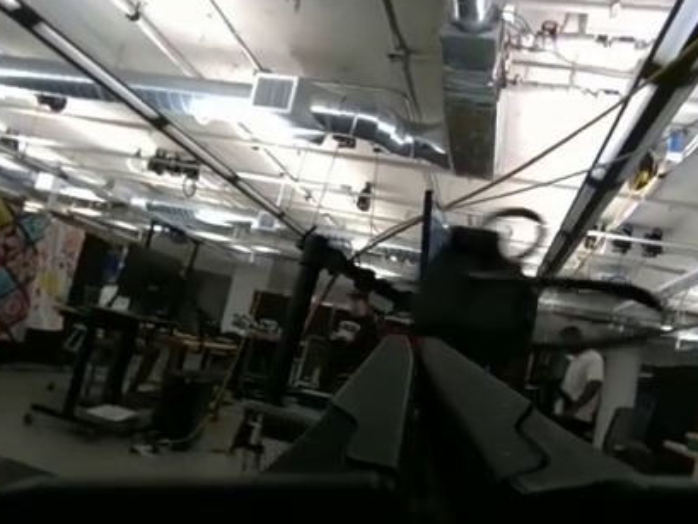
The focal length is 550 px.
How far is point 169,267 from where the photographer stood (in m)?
4.789

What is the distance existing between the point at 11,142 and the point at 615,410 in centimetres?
605.9

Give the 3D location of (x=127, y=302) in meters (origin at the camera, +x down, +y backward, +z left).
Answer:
(0.334, -4.531, 1.799)

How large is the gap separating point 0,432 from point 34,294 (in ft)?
6.658

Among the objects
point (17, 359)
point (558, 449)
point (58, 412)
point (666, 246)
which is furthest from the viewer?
point (17, 359)

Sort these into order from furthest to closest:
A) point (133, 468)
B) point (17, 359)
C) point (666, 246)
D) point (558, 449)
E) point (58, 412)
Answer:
point (17, 359), point (666, 246), point (58, 412), point (133, 468), point (558, 449)

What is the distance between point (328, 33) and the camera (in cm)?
351.2

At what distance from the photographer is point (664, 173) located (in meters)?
4.080

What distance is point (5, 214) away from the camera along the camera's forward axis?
5.206 meters

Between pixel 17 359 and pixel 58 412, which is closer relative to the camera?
pixel 58 412

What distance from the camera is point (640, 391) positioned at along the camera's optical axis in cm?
464.1

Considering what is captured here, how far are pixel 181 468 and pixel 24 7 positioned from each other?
3.182 metres

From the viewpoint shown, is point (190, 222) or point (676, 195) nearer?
point (676, 195)

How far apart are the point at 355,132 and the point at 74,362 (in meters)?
2.887

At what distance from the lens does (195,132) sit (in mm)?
4812

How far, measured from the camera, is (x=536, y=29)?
3.010 meters

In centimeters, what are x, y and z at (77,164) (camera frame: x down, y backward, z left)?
(-97.2, -558.9, 271.1)

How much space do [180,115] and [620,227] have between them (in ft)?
12.877

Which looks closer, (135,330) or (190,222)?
(135,330)

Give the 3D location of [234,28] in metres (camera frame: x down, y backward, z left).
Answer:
(-1.545, -3.674, 0.754)

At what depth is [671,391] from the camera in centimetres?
427.3

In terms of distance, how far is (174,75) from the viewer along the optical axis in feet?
13.743

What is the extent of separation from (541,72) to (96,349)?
3919 millimetres
